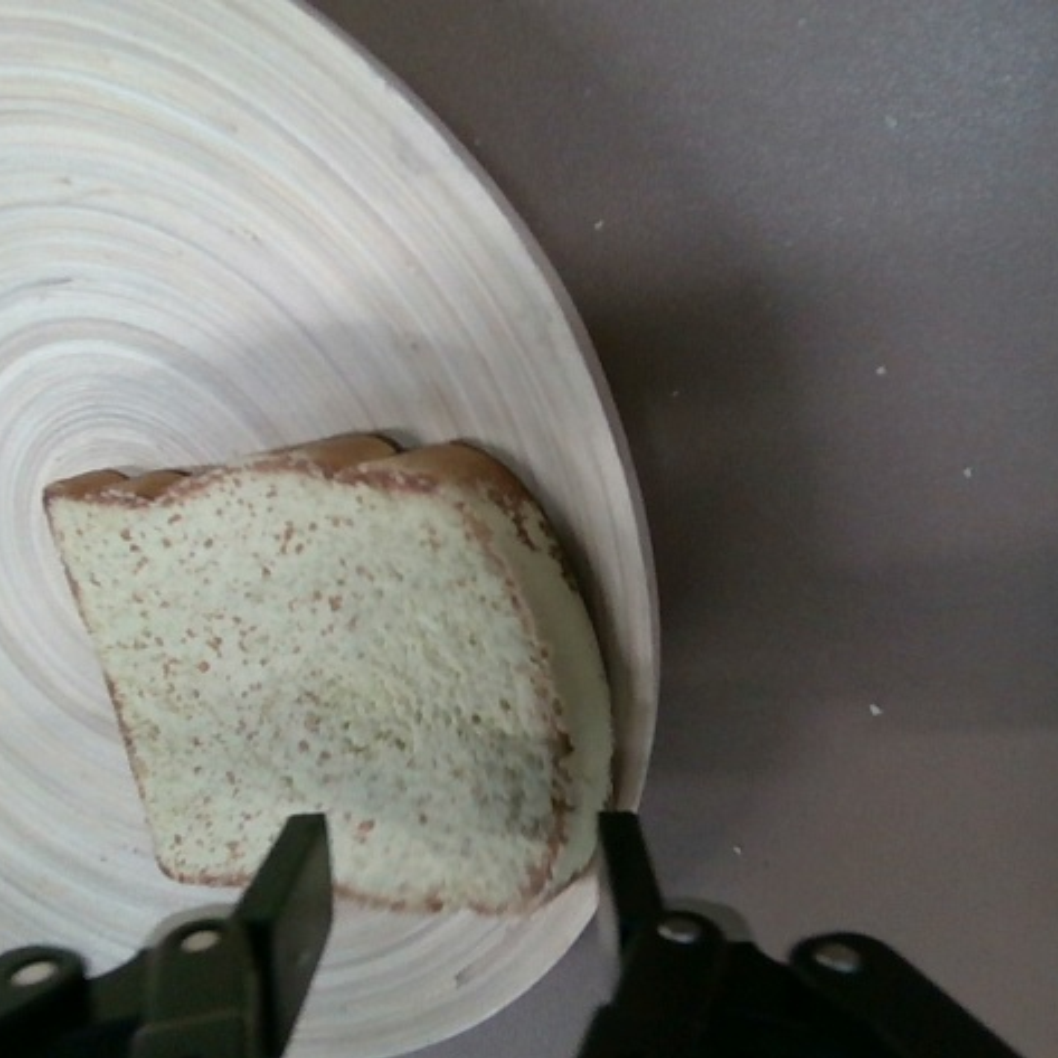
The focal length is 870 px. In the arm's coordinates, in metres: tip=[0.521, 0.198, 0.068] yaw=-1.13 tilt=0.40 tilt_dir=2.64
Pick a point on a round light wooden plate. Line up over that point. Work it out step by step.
Round light wooden plate: pixel (117, 233)
Spot straight below the gripper: (497, 790)
Error right in the image ≈ -0.100 m
Error up in the image ≈ 0.112 m
Image right, in the arm's axes = (cos(yaw), sin(yaw)) = (cos(-1.13), sin(-1.13)) = (0.427, -0.904)
Image up, in the arm's axes = (-sin(yaw), cos(yaw)) = (0.904, 0.427)
Move = error right * image right + error up * image up = -0.100 * (0.427, -0.904) + 0.112 * (0.904, 0.427) = (0.059, 0.138) m
Target = tip + move = (0.521, 0.198) + (0.059, 0.138) = (0.580, 0.336) m
Length of the move = sqrt(0.059^2 + 0.138^2) = 0.150 m
Already lined up (within 0.02 m)? 0.150 >= 0.02, so no
